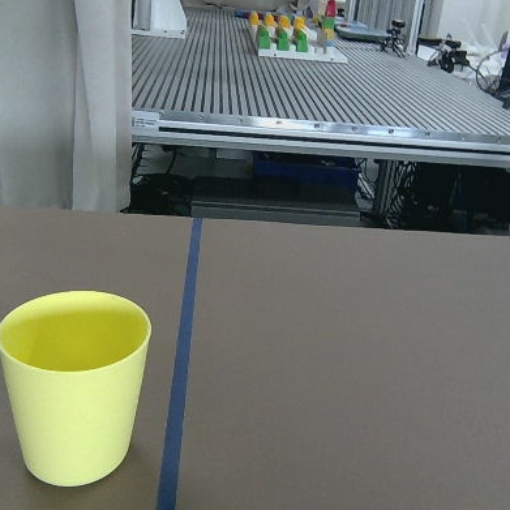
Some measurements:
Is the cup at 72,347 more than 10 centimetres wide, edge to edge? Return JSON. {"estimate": false}
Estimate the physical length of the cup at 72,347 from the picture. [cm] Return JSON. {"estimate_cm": 10.5}
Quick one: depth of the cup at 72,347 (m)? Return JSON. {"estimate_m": 0.361}
